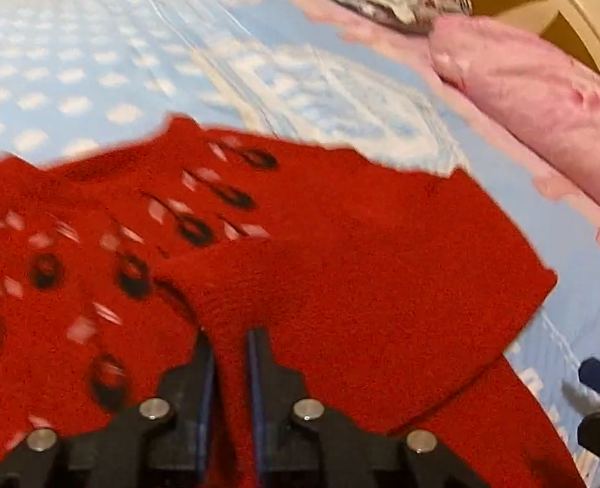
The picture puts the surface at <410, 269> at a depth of 22.4 centimetres.
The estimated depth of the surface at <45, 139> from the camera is 24.0 centimetres.
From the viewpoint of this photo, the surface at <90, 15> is 46.0 centimetres away.
